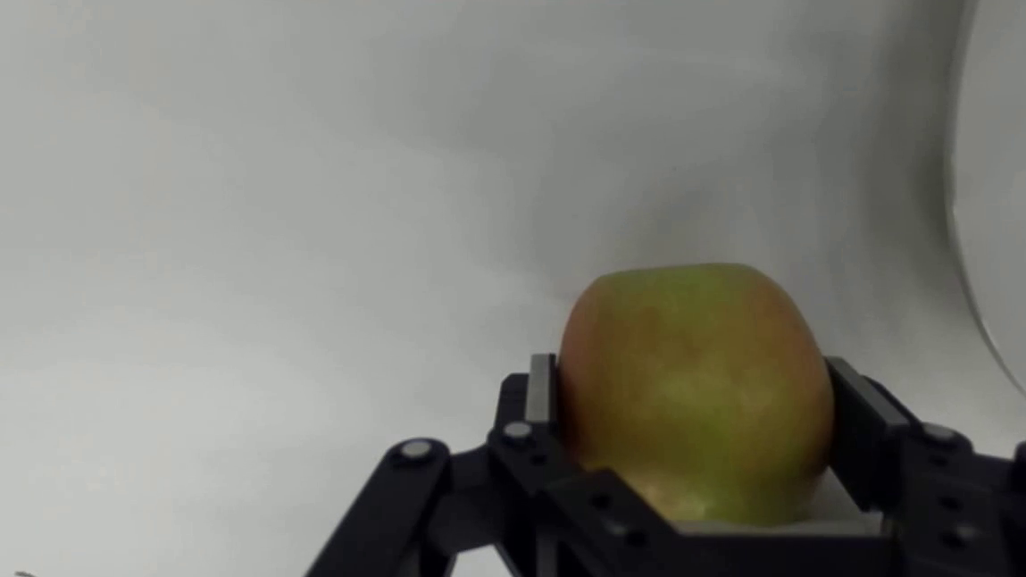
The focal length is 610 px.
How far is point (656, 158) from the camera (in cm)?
16.4
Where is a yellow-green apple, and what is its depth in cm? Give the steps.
Pixel: (702, 383)
Edges: (561, 395), (833, 395)
Span in the image = 833 - 561 = 272 px
Physical span ≈ 6.3 cm
Distance = focal length · physical span / span in the image = 610 · 6.3 / 272 = 14.1 cm
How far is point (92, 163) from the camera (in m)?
0.164
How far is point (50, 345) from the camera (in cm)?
18.6
